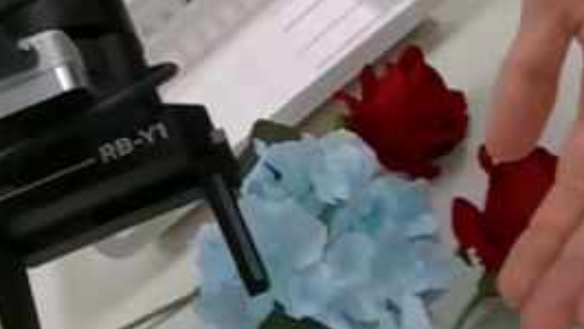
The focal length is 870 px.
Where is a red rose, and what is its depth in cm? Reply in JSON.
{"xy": [407, 117], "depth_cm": 57.5}
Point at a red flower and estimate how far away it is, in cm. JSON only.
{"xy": [510, 205], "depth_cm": 44.3}
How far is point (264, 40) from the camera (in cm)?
87.0
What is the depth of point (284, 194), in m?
0.521
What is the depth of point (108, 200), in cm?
34.8
